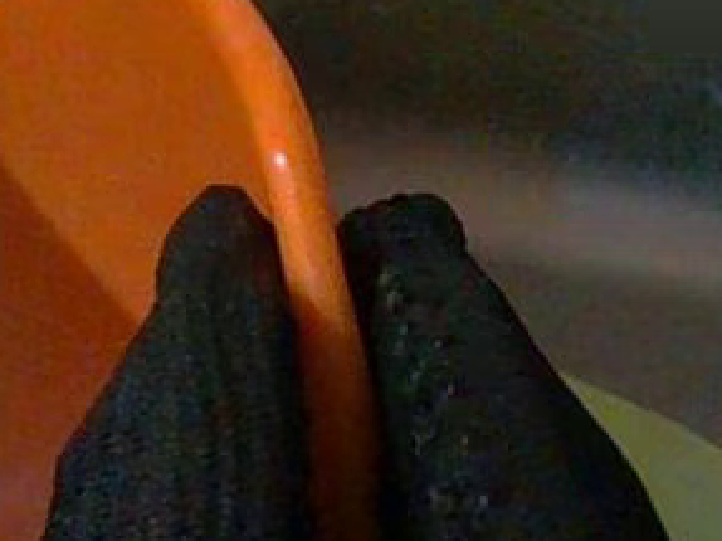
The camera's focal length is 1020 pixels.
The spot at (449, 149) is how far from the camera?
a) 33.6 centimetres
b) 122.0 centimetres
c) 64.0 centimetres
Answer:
a
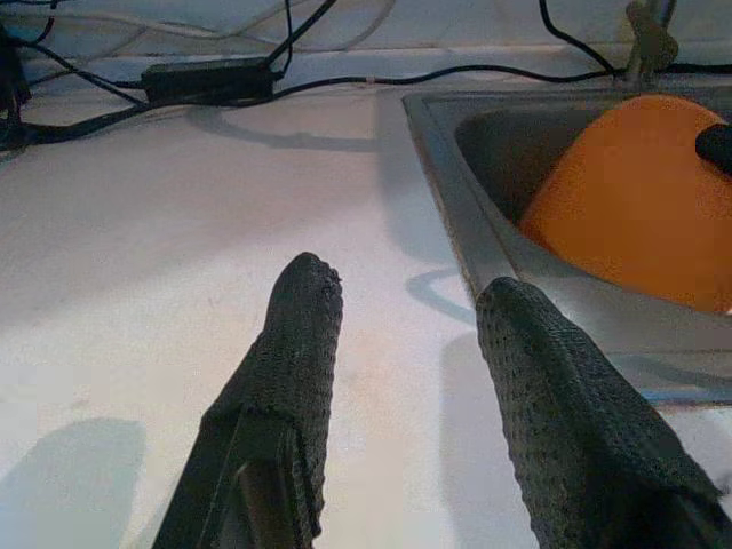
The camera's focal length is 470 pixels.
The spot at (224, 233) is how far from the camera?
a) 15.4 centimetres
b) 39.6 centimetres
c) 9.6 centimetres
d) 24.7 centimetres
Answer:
d
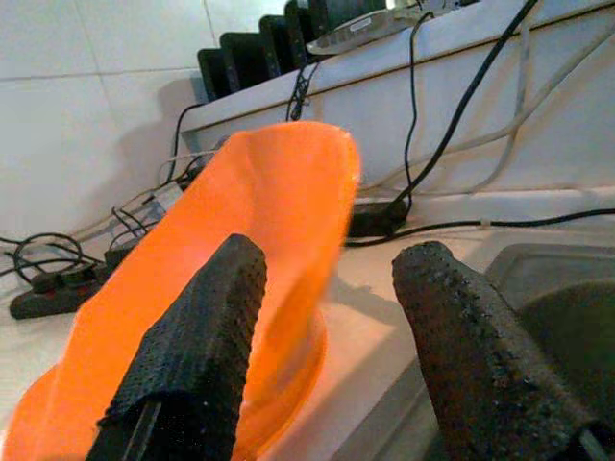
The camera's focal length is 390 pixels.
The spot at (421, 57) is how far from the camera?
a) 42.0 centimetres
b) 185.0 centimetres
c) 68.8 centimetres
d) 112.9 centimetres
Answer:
a
